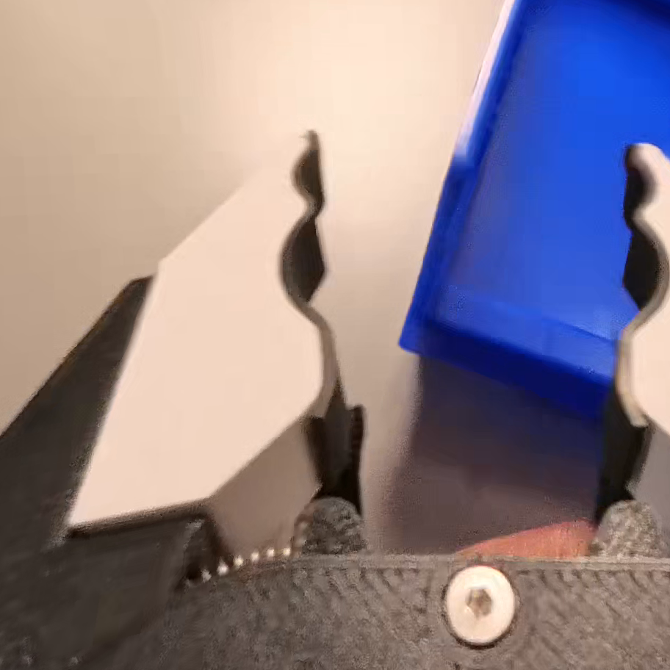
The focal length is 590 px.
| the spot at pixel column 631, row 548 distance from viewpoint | 5.9 centimeters |
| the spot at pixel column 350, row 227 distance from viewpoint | 22.9 centimeters |
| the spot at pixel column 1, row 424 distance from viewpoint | 20.1 centimeters |
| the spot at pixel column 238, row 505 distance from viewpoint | 7.3 centimeters |
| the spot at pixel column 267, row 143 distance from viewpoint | 23.9 centimeters |
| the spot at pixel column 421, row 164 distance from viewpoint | 24.2 centimeters |
